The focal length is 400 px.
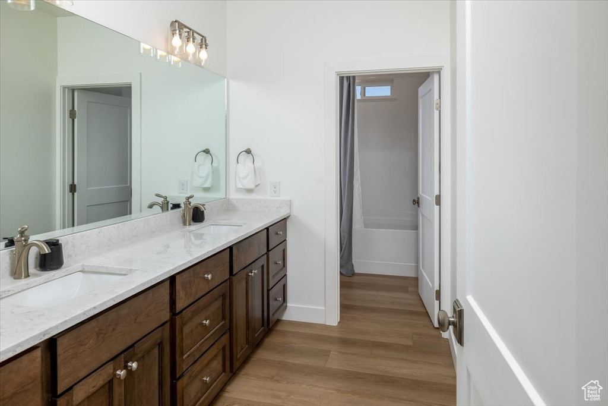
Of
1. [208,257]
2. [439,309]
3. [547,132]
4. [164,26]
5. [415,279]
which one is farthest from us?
[415,279]

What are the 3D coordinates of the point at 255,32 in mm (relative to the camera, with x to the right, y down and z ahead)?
(-382, -1342, 3148)

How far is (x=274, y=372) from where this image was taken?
2.36 metres

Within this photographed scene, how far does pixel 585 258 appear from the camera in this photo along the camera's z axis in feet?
1.22

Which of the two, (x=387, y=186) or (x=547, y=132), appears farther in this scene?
(x=387, y=186)

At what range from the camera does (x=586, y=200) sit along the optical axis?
0.37 metres

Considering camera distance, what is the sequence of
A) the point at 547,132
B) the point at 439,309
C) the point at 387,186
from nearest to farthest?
the point at 547,132 < the point at 439,309 < the point at 387,186

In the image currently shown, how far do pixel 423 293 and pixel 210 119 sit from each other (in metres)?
2.30

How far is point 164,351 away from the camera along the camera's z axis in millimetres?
1543

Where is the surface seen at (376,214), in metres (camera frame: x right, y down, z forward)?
(0.97, 0.15, 5.29)

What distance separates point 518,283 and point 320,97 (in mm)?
2627

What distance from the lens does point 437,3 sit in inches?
111

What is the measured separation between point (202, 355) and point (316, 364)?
2.88 ft

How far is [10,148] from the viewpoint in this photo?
1514mm

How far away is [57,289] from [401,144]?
432cm

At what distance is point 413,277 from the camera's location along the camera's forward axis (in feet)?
14.0

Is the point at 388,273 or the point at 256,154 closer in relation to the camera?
the point at 256,154

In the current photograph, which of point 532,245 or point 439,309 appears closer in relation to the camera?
point 532,245

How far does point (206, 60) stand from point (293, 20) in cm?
75

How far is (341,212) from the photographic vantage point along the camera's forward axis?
4301mm

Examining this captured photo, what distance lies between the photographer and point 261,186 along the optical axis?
3.20 metres

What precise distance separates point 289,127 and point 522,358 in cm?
270

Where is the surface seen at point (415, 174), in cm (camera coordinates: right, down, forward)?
(142, -36, 506)
